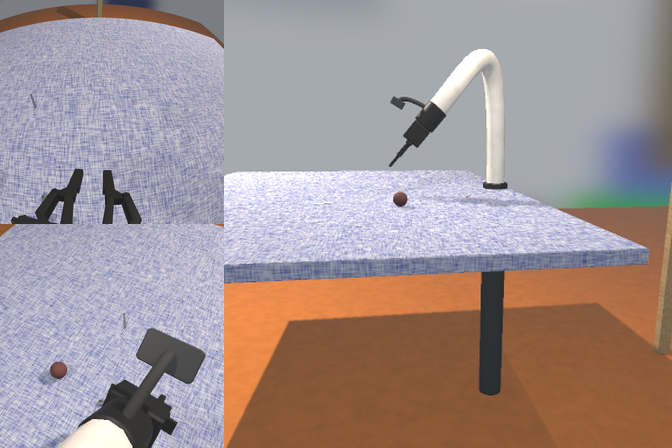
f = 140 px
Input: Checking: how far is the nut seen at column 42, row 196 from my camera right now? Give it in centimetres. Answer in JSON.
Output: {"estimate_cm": 20.5}
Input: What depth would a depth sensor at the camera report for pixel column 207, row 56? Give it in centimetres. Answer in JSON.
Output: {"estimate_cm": 56.5}
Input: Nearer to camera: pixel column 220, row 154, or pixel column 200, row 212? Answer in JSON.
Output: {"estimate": "pixel column 200, row 212"}
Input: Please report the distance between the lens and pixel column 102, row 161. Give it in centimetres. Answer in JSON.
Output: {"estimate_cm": 26.3}
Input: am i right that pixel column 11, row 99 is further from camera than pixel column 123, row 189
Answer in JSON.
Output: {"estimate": true}
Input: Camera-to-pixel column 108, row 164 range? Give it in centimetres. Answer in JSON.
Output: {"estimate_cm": 26.1}
